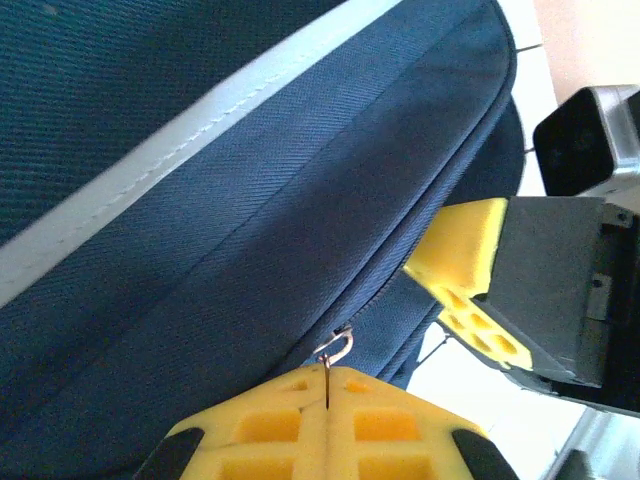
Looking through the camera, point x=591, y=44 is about 44.8 centimetres away.
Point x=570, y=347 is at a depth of 11.8 centimetres.
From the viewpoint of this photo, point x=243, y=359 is 9.1 centimetres away.
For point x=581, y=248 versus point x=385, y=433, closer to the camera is point x=385, y=433.
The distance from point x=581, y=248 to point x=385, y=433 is 9.4 centimetres.
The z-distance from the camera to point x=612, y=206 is 13.2 centimetres.
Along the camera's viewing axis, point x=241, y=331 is 9.2 centimetres out.
